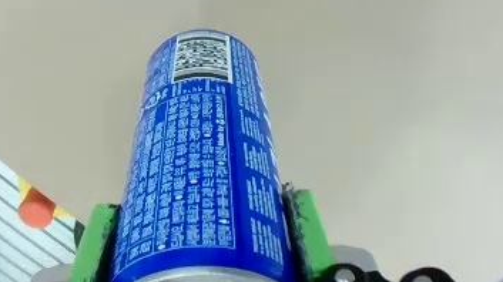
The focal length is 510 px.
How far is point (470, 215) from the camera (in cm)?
45.1
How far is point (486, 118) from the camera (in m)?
0.406
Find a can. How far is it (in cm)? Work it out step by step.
Position in the image: (201, 178)
Edges: (121, 202), (282, 202)
Size in the image = 282 - 121 = 161 px
True size ≈ 4.5 cm
Distance from the camera = focal length × true size / size in the image = 510 × 4.5 / 161 = 14.3 cm
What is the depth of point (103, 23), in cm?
37.5
